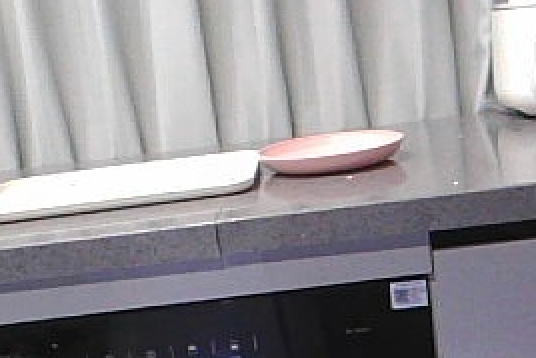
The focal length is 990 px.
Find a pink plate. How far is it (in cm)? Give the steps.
Location: (327, 153)
Edges: (261, 161), (398, 144)
Size in the image = sqrt((398 - 261)^2 + (161 - 144)^2) = 138 px
Actual size: about 18.0 cm
Distance = focal length * actual size / size in the image = 990 * 18.0 / 138 = 129.1 cm
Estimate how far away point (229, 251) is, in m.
1.078
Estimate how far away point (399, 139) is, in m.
1.286
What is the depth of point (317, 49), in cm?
167.5
